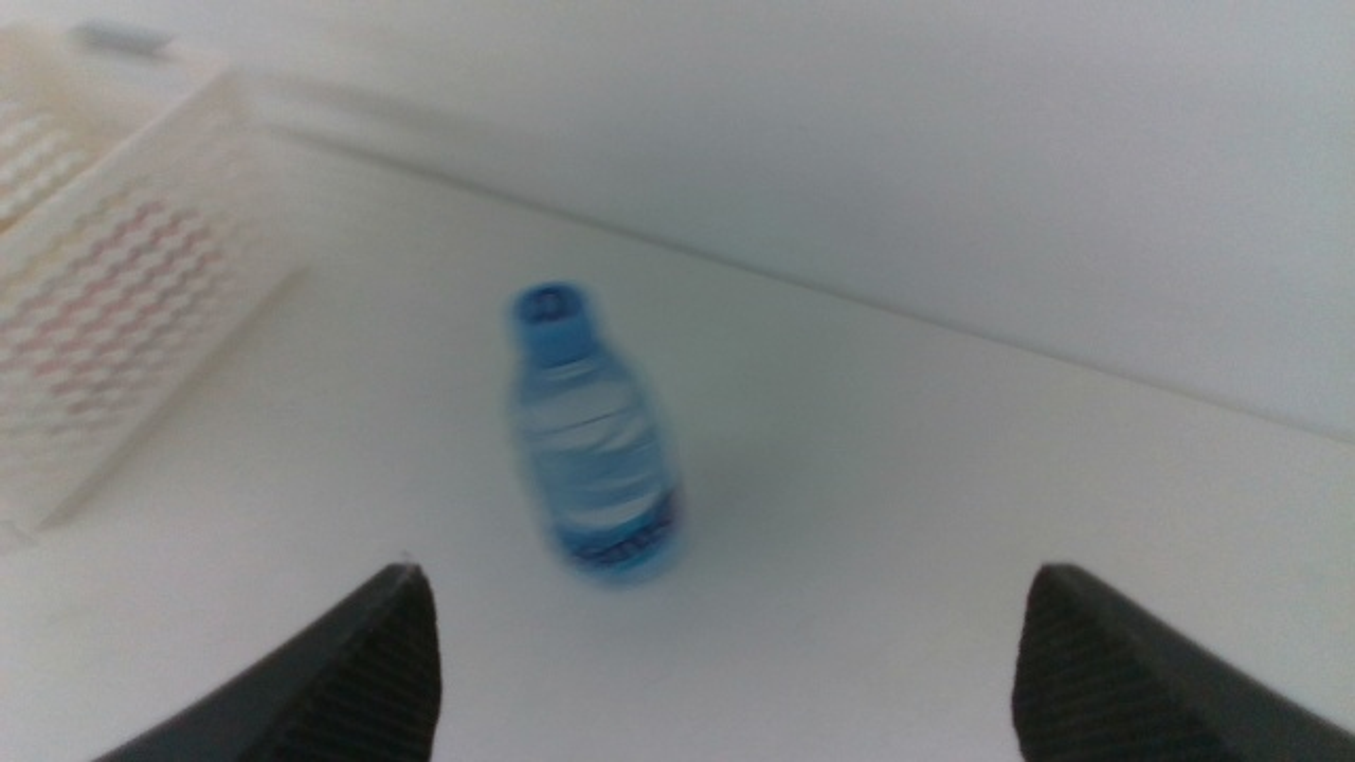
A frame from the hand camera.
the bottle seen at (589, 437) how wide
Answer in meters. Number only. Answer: 0.055
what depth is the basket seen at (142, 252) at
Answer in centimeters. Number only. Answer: 50.1
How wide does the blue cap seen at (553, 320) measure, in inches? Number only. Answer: 1.0
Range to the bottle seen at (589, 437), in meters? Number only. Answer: 0.371
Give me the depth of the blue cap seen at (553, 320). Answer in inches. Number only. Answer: 13.5
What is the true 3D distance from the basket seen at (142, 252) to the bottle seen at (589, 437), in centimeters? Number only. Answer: 28.9
